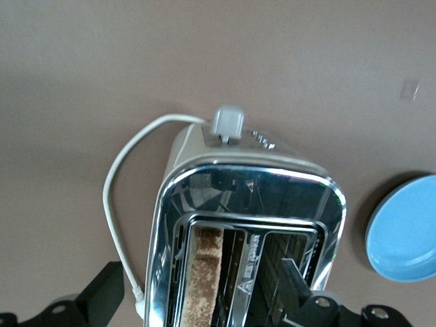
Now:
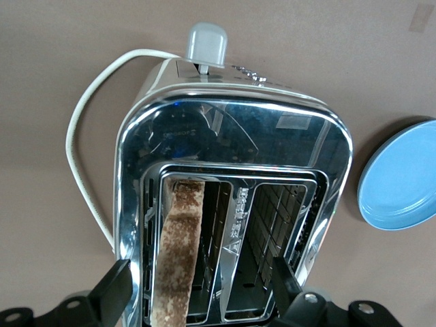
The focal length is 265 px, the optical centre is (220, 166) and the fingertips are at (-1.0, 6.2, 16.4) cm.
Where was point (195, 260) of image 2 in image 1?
[216, 293]
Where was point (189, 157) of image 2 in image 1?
[213, 209]
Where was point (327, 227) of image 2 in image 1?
[329, 272]
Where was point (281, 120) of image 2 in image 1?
[285, 182]
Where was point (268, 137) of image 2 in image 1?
[275, 195]
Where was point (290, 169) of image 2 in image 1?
[294, 221]
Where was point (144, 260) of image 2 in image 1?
[170, 295]
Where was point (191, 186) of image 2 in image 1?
[213, 232]
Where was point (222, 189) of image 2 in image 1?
[237, 236]
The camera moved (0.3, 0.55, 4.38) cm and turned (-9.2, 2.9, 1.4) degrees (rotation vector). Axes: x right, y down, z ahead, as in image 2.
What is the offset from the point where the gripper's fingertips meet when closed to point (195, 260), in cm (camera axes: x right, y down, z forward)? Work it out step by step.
Match in image 1: (216, 293)
Lens distortion: small, but the point shifts too little to triangulate reliably
Estimated depth ≈ 13.5 cm
Right of the camera = (x - centre x) · depth / focal length = (195 - 220) · 13.5 / 265 = -1.3 cm
Down from the camera = (y - centre y) · depth / focal length = (260 - 166) · 13.5 / 265 = 4.8 cm
Offset = (right, down, depth) - fingertips = (-1.3, 4.8, 13.5) - (-1.0, 6.2, 16.4) = (-0.3, -1.4, -2.9) cm
Between the fingers? maybe
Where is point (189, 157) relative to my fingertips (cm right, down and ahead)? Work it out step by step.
Match in image 1: (213, 209)
Lens distortion: small
With the camera's turn undone = (213, 209) rotated by (9.2, -2.9, -1.4) degrees = (200, 166)
Disparity in x = 200 - 189 = 11 px
Pixels from centre = 200 - 220 = -20 px
Depth = (focal length · move right - pixels from centre · move ahead) / disparity = (265 · 0.3 - (-20) · 4.38) / 11 = (79.5 - (-87.6)) / 11 = 167.1 / 11 = 15.2 cm
Right of the camera = (x - centre x) · depth / focal length = (189 - 220) · 15.2 / 265 = -1.8 cm
Down from the camera = (y - centre y) · depth / focal length = (157 - 166) · 15.2 / 265 = -0.5 cm
Offset = (right, down, depth) - fingertips = (-1.8, -0.5, 15.2) - (-1.0, 6.2, 16.4) = (-0.8, -6.7, -1.2) cm
Between the fingers? no
